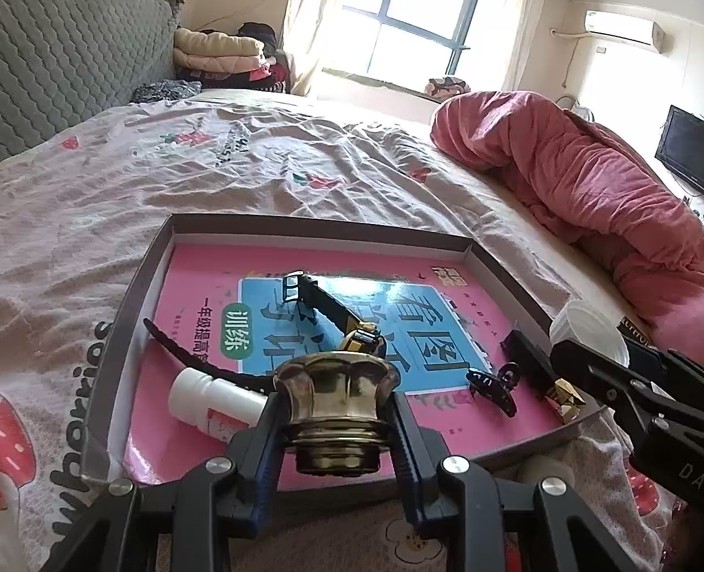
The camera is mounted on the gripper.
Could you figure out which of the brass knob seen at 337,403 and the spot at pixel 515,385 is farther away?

spot at pixel 515,385

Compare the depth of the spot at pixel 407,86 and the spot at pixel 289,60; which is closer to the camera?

spot at pixel 289,60

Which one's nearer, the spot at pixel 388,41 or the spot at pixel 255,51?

spot at pixel 255,51

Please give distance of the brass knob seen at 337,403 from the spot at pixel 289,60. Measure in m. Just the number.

2.60

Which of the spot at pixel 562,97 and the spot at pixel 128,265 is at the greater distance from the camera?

spot at pixel 562,97

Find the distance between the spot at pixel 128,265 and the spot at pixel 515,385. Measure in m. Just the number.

0.30

